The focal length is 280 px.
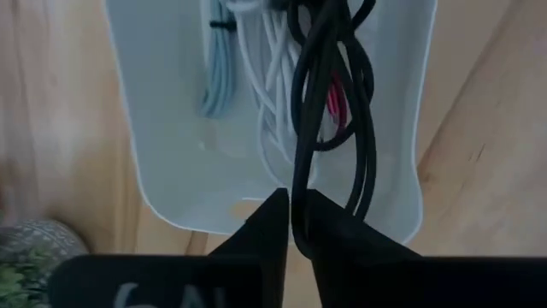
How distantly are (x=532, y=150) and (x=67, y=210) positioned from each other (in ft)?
1.278

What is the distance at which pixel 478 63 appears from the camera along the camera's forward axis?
16.2cm

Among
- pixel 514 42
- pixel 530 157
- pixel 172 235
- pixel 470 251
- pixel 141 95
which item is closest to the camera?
pixel 141 95

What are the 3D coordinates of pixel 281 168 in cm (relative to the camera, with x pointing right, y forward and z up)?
(0.4, 19.0, -0.8)

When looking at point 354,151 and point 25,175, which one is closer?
point 354,151

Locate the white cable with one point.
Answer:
(273, 94)

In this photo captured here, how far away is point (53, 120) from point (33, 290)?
0.135 m

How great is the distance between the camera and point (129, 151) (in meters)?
0.232

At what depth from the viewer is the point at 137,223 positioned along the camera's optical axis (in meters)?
0.262

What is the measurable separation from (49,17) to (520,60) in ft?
1.025

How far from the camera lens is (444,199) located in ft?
0.648

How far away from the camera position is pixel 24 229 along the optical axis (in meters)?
0.240

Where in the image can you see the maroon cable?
(336, 101)

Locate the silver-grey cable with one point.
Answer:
(216,73)

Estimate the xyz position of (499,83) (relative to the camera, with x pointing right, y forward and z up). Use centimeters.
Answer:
(13.4, 16.4, 4.4)

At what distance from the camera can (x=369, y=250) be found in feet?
0.203

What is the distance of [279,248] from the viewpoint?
0.066 metres

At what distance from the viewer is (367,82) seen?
0.453ft

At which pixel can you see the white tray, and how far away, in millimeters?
[162, 128], 153 millimeters

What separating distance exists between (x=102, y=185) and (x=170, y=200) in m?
0.144
